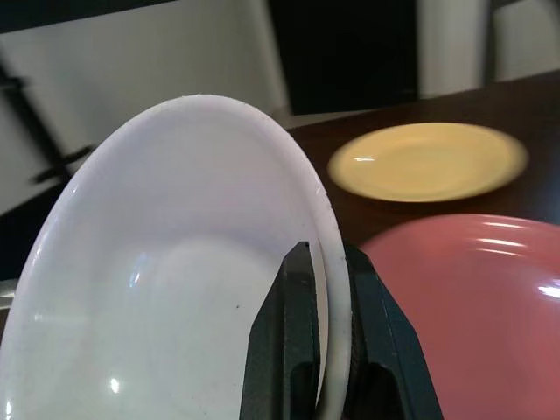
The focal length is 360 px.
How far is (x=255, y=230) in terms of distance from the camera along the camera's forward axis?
0.13m

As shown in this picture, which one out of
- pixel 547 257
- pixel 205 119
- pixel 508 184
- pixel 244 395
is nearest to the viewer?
pixel 244 395

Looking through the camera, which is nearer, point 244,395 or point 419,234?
point 244,395

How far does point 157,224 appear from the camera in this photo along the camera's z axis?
6.08 inches

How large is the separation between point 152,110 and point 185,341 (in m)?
0.09

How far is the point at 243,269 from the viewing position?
137 mm

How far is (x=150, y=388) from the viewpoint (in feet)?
0.44

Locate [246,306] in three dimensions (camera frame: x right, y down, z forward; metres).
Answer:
(-0.012, 0.038, 0.132)

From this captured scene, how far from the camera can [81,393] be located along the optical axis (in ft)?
0.44

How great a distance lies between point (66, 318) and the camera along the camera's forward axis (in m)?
0.14

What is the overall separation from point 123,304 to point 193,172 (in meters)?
0.07

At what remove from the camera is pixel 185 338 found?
13.9 cm

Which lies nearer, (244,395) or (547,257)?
(244,395)

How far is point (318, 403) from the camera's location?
6.8 centimetres

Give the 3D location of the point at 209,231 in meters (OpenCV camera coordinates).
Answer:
(-0.029, 0.011, 0.148)

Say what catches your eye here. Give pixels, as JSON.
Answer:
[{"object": "red plate", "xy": [464, 279]}]

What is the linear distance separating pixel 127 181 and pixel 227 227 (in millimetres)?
47

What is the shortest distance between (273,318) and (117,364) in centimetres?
10.2
